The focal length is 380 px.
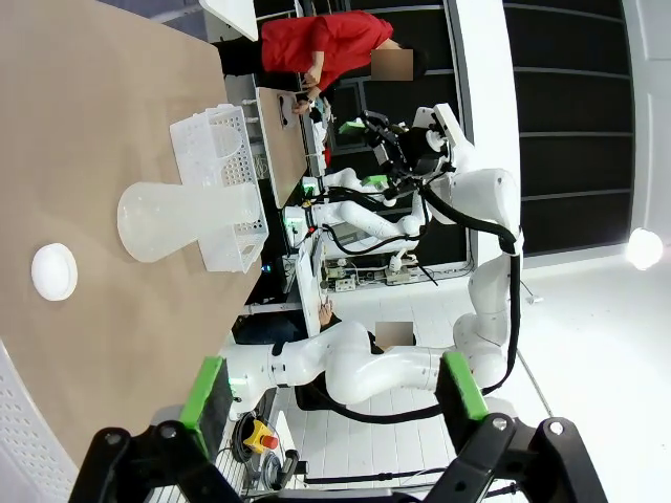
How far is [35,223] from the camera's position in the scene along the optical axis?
0.884 ft

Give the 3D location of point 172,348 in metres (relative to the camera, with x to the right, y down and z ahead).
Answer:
(-0.230, 0.128, 0.500)

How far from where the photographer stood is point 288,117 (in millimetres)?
2306

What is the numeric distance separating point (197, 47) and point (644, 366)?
441.6cm

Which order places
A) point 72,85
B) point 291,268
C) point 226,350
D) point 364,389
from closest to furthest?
1. point 72,85
2. point 364,389
3. point 226,350
4. point 291,268

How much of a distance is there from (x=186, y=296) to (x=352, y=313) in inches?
171.93

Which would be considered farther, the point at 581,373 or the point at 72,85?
the point at 581,373

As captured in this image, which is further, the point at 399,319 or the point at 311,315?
the point at 399,319

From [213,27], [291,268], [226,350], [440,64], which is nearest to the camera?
[226,350]

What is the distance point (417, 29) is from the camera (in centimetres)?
397.1

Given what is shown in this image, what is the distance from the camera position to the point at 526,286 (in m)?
4.709

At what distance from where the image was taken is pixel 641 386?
2672 mm

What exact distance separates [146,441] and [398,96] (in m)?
4.923

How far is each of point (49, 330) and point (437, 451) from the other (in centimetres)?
310.3

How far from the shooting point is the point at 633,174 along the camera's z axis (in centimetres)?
419.3

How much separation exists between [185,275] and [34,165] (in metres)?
0.331

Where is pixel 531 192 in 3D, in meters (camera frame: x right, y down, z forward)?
(2.642, -0.892, 4.566)

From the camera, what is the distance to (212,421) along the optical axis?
4.43 inches

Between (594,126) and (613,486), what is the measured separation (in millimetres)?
4303

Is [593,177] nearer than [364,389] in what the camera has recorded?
No

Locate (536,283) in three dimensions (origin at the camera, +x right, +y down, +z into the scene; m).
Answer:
(2.794, 0.339, 4.728)

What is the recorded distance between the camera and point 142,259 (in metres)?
0.441

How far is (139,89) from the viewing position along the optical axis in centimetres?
46.3
